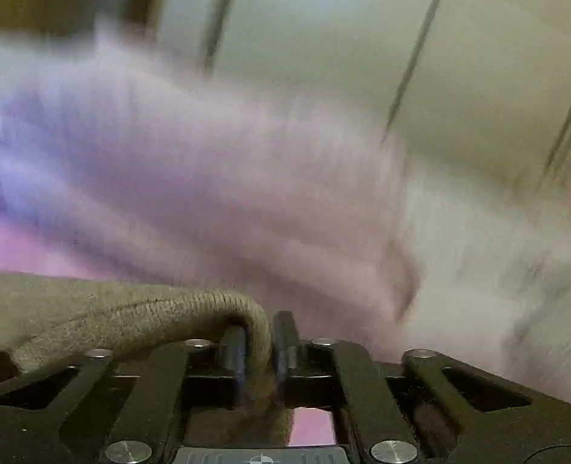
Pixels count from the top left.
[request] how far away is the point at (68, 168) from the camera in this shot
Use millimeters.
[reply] That's 644 millimeters.
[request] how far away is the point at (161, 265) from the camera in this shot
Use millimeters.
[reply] That's 653 millimeters.
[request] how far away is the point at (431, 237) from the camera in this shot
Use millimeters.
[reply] That's 892 millimeters.
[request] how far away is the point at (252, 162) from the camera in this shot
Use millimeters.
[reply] That's 622 millimeters.
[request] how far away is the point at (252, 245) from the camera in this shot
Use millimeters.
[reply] That's 623 millimeters.
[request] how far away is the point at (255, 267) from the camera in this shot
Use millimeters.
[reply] That's 636 millimeters.
